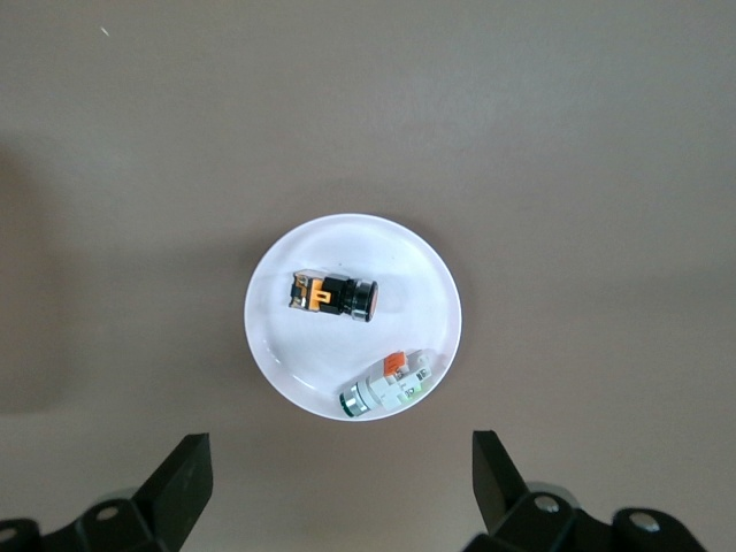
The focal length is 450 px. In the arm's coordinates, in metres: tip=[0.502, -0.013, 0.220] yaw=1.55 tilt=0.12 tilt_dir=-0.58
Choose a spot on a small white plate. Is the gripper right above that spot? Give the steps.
Small white plate: at (313, 355)
Going straight down, the gripper lands at: (369, 299)
Gap right in the image: about -0.053 m
Gap up in the image: about -0.060 m
Image right, in the arm's axes = (cos(yaw), sin(yaw)) = (cos(1.55), sin(1.55)) = (0.021, 1.000)
Image up, in the arm's axes = (-sin(yaw), cos(yaw)) = (-1.000, 0.021)
Move = gap right * image right + gap up * image up = -0.053 * (0.021, 1.000) + (-0.060) * (-1.000, 0.021) = (0.059, -0.054) m
Target = tip + move = (0.502, -0.013) + (0.059, -0.054) = (0.561, -0.067) m
Length of the move = sqrt(0.059^2 + (-0.054)^2) = 0.080 m
Lined up (within 0.02 m)? 0.080 >= 0.02, so no
